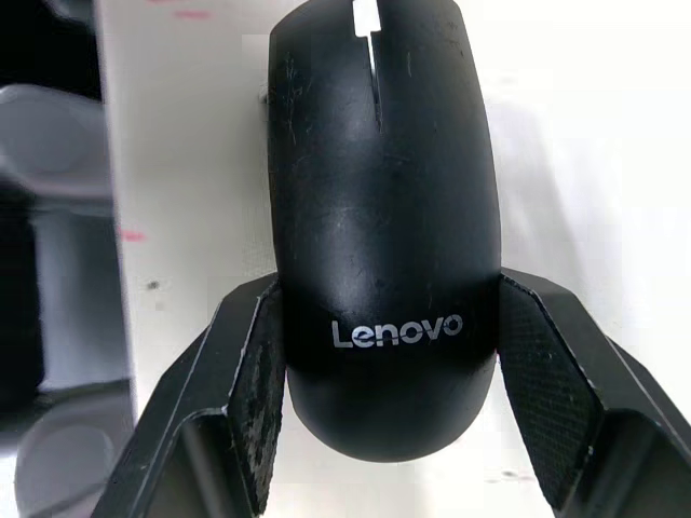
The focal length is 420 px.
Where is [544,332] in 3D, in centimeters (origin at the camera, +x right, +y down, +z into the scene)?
(3.2, 1.3, 6.8)

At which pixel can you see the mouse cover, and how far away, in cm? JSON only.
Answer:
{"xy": [383, 206], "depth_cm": 8.3}

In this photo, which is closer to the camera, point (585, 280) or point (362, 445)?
point (362, 445)

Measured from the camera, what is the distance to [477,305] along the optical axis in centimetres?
8.6

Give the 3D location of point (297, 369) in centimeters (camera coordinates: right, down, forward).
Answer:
(-1.0, 2.5, 8.9)

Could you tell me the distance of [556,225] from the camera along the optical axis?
202 mm

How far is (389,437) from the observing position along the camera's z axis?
0.279ft

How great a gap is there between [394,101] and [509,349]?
55mm

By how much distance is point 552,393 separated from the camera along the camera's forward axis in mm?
66

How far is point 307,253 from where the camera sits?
8.6cm

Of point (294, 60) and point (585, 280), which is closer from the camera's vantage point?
point (294, 60)

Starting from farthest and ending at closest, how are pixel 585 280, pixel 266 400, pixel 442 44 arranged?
pixel 585 280 → pixel 442 44 → pixel 266 400

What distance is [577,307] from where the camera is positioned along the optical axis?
0.228ft

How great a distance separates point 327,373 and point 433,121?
0.184ft

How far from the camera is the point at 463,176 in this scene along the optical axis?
8.9 cm

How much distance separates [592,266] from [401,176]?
0.160 meters

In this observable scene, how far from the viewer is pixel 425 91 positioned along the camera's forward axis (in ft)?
0.292

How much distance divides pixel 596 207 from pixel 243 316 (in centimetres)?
19.6
